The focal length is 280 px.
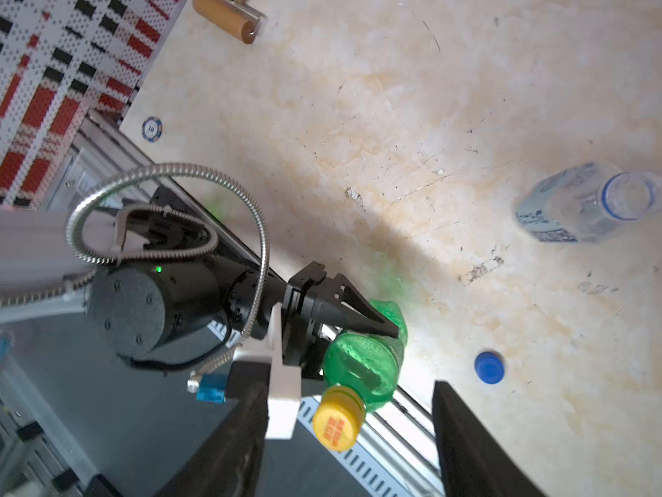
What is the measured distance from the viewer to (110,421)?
0.52m

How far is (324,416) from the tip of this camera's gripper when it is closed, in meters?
0.09

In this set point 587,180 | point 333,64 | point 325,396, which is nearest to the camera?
point 325,396

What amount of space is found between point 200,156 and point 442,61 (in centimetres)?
38.4

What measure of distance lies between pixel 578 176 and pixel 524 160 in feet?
0.41

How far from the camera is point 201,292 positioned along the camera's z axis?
0.785ft

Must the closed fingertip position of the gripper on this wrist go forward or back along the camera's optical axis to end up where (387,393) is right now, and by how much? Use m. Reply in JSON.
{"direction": "forward", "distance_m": 0.119}

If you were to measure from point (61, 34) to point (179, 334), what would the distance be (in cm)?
52.1

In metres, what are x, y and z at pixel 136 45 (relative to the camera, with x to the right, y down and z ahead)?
(-0.353, -0.346, 0.529)

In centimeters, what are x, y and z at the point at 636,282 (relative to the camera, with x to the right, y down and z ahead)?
(34.7, 3.6, 29.1)

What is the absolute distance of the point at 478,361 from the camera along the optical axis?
0.34 meters

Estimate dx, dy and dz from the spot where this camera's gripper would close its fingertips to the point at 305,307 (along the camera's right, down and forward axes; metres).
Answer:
(-0.028, -0.004, 0.137)

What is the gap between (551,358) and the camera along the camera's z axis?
316 mm

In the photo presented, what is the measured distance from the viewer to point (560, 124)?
1.028ft

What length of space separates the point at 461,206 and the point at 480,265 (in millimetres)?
74

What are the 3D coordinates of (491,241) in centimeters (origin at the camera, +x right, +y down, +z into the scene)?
(20.2, -0.9, 33.6)

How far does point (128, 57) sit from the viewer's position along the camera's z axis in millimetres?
530

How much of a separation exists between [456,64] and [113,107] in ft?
2.02

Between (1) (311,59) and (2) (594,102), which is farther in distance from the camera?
(1) (311,59)

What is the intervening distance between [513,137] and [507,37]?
119 mm

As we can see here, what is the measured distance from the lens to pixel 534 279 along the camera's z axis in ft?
1.06

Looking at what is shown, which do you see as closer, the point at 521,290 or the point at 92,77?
the point at 521,290

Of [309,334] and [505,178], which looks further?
[505,178]

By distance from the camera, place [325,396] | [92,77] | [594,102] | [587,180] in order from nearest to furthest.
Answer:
[325,396] < [587,180] < [594,102] < [92,77]

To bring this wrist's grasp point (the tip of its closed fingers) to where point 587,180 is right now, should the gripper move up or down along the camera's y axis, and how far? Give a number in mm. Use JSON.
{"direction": "up", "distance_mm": 99}

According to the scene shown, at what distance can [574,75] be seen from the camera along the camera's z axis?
30.9 cm

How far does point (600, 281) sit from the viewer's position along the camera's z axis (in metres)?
0.30
